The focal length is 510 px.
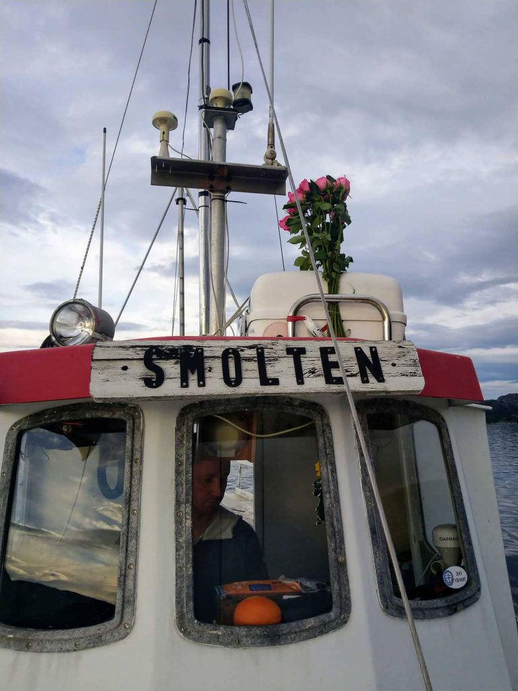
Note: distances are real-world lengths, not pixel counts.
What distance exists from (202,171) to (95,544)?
285 centimetres

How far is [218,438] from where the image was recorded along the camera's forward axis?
264 centimetres

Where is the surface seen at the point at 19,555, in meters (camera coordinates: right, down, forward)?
(-1.18, 1.03, 2.51)

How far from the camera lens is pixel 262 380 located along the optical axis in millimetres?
2301

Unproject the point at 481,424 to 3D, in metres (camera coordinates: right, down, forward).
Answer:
(1.45, 0.52, 3.34)

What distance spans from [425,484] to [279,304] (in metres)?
1.40

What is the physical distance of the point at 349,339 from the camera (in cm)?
248

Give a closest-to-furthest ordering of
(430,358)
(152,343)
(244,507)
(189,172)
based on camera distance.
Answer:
1. (152,343)
2. (430,358)
3. (244,507)
4. (189,172)

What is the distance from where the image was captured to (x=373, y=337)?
10.9 feet

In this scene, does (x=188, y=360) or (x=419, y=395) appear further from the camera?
(x=419, y=395)

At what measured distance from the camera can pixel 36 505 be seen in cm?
257

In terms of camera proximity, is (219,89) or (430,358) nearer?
(430,358)

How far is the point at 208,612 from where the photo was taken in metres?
2.37

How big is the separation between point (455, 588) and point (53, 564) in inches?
80.4

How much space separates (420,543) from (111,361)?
1.94 meters

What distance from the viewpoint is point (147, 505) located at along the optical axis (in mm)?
2475

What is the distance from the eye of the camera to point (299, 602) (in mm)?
2422

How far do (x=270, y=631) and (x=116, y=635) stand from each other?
69 centimetres

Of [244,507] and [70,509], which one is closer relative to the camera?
[70,509]

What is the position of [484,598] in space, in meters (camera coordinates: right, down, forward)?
(1.21, 1.35, 2.73)

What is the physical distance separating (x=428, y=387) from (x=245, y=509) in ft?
4.47

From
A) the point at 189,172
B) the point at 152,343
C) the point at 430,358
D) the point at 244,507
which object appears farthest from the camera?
the point at 189,172

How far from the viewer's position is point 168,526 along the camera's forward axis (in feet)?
8.02
